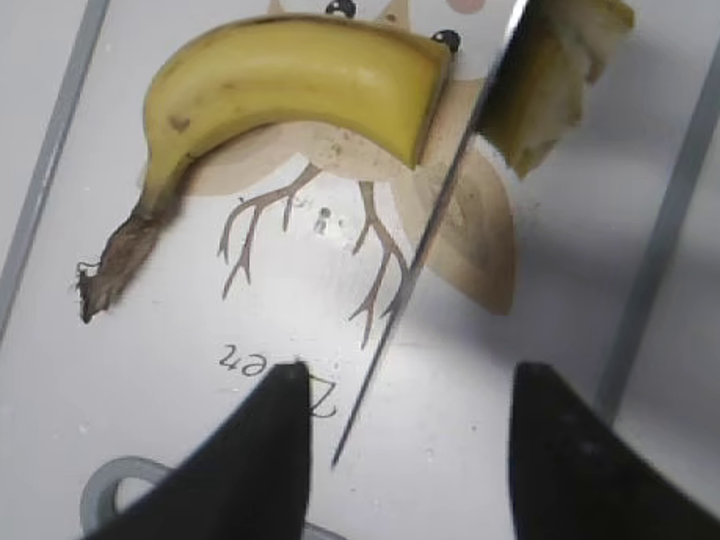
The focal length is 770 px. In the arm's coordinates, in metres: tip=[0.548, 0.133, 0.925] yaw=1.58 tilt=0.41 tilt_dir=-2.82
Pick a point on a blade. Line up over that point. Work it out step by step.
Blade: at (441, 204)
Where the gripper would land: (459, 323)
Gap right in the picture ~ -0.006 m
Gap up in the picture ~ 0.040 m
Picture right, in the arm's axes = (cos(yaw), sin(yaw)) = (cos(1.58), sin(1.58)) = (-0.009, 1.000)
Picture up, in the arm's axes = (-sin(yaw), cos(yaw)) = (-1.000, -0.009)
Move = gap right * picture right + gap up * picture up = -0.006 * (-0.009, 1.000) + 0.040 * (-1.000, -0.009) = (-0.040, -0.006) m
Goal = tip + move = (0.548, 0.133) + (-0.040, -0.006) = (0.508, 0.127) m
Distance to move = sqrt((-0.040)**2 + (-0.006)**2) = 0.040 m
Lined up before the move (within 0.02 m)? 0.040 >= 0.02, so no
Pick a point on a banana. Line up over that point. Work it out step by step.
Banana: at (370, 79)
Where the gripper would land: (459, 323)
Gap right in the picture ~ -0.025 m
Gap up in the picture ~ 0.077 m
Picture right, in the arm's axes = (cos(yaw), sin(yaw)) = (cos(1.58), sin(1.58)) = (-0.009, 1.000)
Picture up, in the arm's axes = (-sin(yaw), cos(yaw)) = (-1.000, -0.009)
Move = gap right * picture right + gap up * picture up = -0.025 * (-0.009, 1.000) + 0.077 * (-1.000, -0.009) = (-0.077, -0.026) m
Goal = tip + move = (0.548, 0.133) + (-0.077, -0.026) = (0.471, 0.107) m
Distance to move = sqrt((-0.077)**2 + (-0.026)**2) = 0.081 m
Lined up before the move (within 0.02 m)? 0.081 >= 0.02, so no
